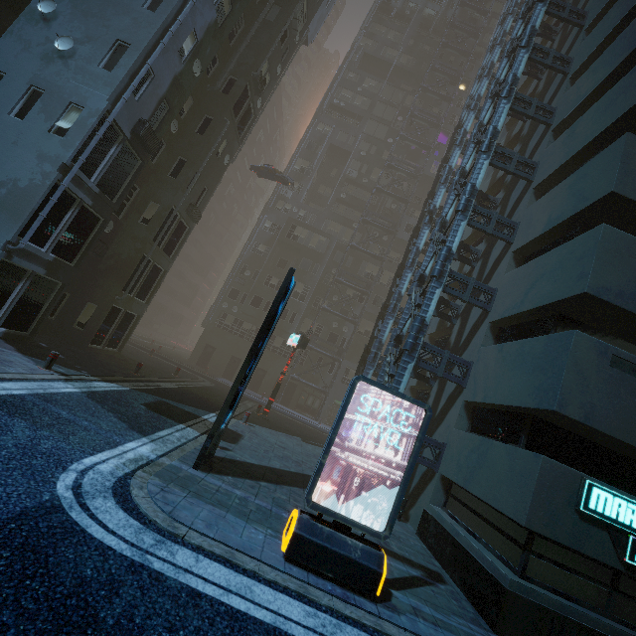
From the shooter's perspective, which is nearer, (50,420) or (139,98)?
(50,420)

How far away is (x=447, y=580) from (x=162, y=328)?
5571 cm

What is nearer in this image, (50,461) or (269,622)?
(269,622)

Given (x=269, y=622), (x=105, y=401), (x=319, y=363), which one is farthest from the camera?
(x=319, y=363)

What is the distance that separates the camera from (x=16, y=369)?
8648mm

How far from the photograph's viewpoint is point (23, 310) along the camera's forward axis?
11.4m

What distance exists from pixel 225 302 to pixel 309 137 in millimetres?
23263

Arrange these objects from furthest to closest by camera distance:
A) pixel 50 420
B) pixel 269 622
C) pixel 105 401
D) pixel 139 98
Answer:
1. pixel 139 98
2. pixel 105 401
3. pixel 50 420
4. pixel 269 622

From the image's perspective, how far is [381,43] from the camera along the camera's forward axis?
43.3 metres

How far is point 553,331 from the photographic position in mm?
8758

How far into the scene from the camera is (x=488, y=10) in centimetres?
4388

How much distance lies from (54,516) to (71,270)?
36.8 feet

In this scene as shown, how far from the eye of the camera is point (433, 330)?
55.3ft

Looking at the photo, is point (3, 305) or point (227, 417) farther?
point (3, 305)

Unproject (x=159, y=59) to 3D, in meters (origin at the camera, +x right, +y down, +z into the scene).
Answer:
(-6.10, -9.97, 12.24)

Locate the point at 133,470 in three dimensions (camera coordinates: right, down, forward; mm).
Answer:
(-3630, 3004, 6262)

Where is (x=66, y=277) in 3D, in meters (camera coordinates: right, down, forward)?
(-9.84, -1.57, 12.42)

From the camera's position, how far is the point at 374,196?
39688 mm

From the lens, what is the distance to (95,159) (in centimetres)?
1164

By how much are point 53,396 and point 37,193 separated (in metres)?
6.64

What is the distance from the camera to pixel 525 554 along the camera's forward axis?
6.69 metres

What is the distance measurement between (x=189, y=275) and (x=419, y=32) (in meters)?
51.3

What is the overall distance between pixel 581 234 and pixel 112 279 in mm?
19053
